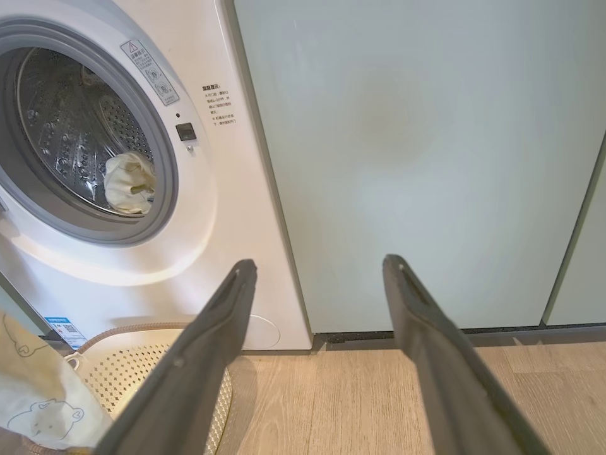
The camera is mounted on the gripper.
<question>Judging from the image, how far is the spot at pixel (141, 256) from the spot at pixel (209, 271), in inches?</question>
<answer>5.5 in</answer>
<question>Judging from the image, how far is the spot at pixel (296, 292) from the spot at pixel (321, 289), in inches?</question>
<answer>1.9 in</answer>
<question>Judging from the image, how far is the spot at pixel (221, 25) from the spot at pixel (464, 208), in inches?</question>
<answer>14.8 in</answer>
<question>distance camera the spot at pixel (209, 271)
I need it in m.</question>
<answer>0.543 m</answer>
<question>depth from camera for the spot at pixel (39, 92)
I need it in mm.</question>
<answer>528 mm</answer>
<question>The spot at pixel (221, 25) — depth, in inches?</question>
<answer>13.1 in</answer>
